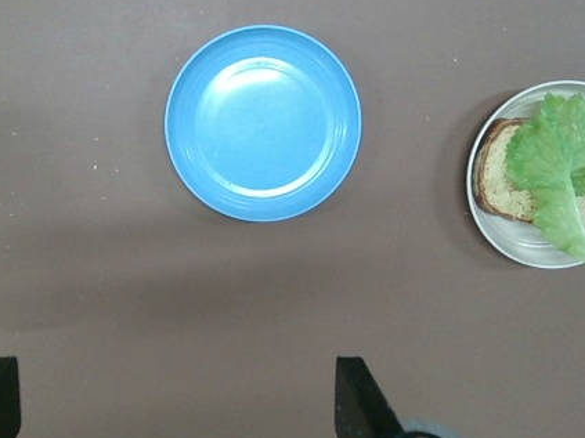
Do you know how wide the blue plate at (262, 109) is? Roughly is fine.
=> The blue plate at (262, 109) measures 0.20 metres across.
